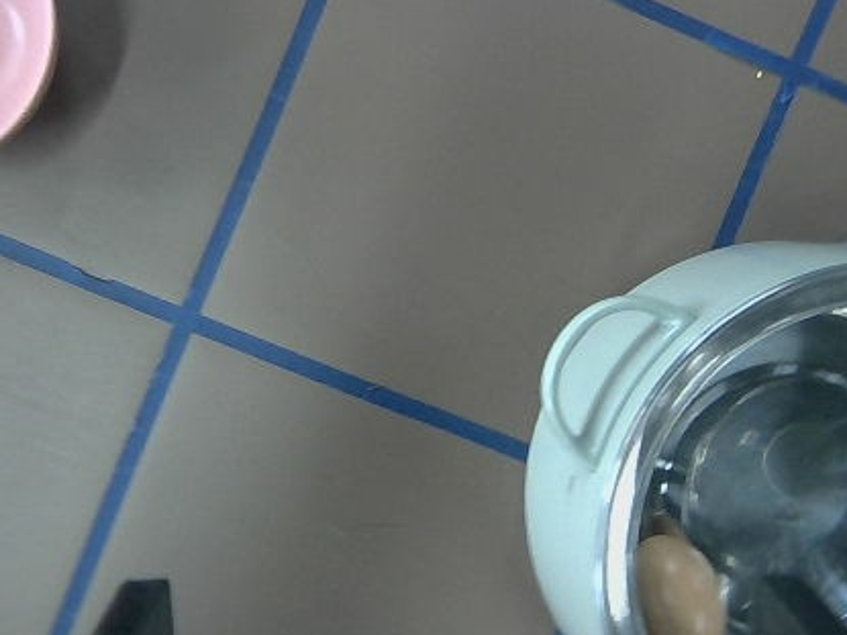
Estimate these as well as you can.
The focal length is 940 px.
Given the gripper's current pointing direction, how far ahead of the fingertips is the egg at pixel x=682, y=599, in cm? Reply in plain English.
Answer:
25.1cm along the approach axis.
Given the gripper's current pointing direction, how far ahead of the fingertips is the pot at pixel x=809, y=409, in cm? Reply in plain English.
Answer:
29.6cm along the approach axis.
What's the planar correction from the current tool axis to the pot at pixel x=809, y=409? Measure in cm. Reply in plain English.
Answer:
The gripper should go 19.6cm to the right and 4.7cm down.
